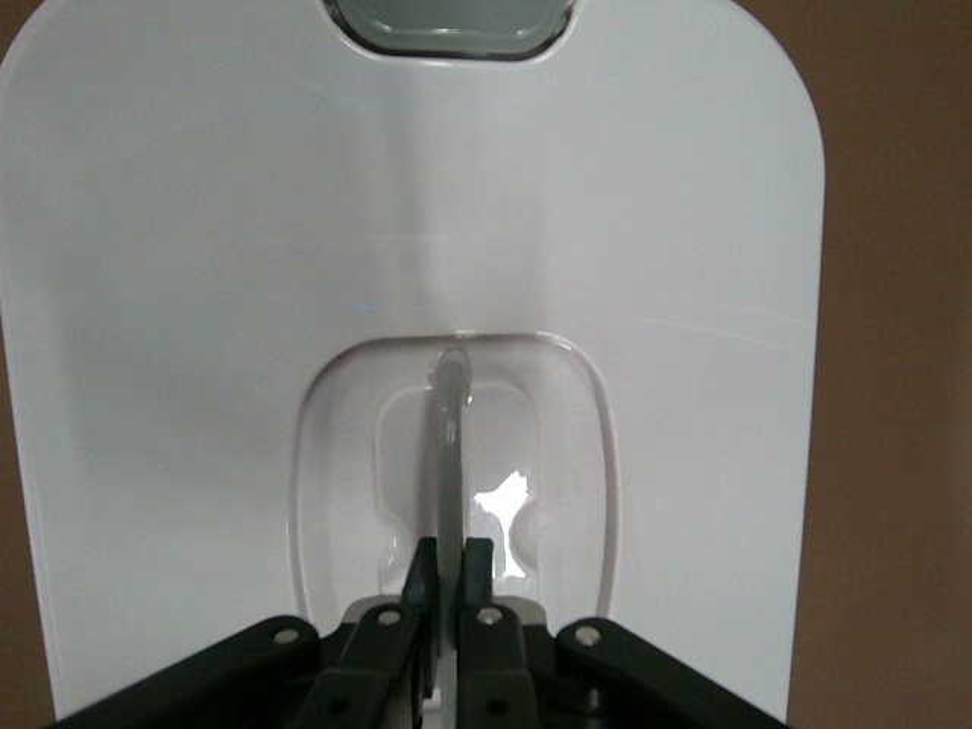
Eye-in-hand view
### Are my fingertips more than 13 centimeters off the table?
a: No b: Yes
b

